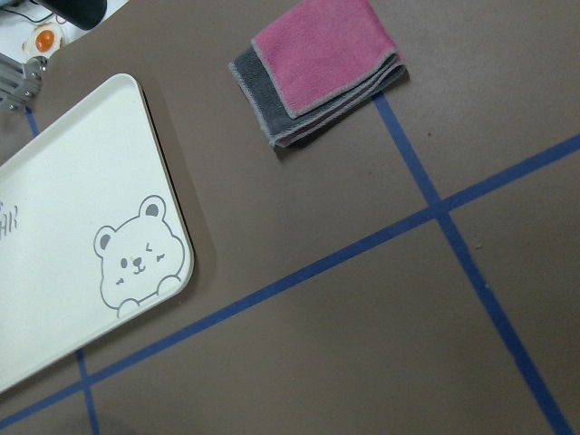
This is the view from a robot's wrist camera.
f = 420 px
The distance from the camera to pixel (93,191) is fifty centimetres.
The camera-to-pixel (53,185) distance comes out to fifty-two centimetres.
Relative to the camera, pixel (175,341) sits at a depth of forty-two centimetres.
